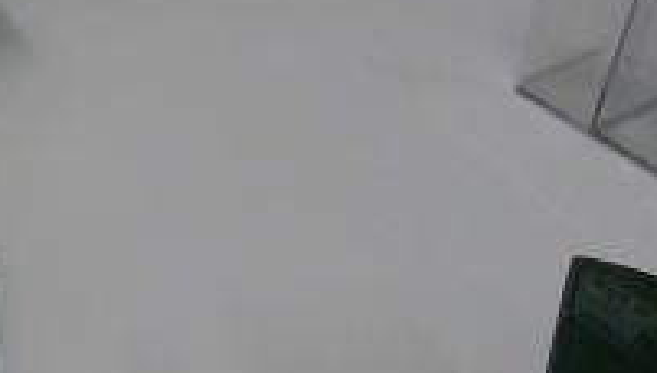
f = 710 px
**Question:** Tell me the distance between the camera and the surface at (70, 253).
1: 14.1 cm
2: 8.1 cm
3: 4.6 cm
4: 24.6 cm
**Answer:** 4

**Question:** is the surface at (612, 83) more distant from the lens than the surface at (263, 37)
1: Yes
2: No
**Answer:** 2

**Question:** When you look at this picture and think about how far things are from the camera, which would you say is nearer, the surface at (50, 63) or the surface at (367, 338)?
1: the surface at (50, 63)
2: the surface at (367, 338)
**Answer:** 2

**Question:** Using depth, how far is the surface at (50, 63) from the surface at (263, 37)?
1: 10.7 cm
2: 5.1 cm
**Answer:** 1

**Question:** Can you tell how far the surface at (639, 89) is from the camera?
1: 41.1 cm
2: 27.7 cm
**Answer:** 2

